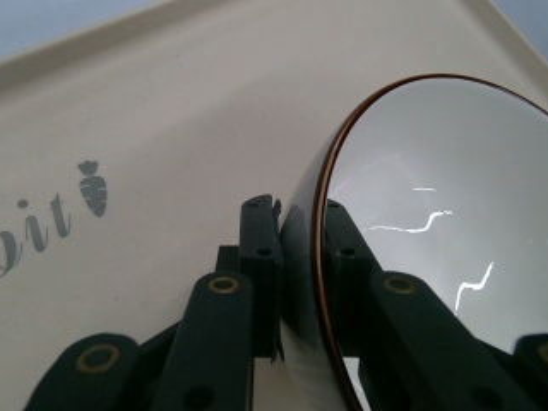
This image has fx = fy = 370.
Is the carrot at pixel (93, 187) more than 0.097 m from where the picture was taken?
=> Yep.
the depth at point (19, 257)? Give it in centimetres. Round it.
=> Its depth is about 11 cm.
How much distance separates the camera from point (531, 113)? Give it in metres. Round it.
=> Roughly 0.10 m.
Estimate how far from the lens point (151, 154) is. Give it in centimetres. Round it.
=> Close to 13 cm.
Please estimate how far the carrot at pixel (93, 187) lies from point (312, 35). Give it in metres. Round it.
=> I get 0.13 m.
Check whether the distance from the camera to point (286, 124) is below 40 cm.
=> Yep.
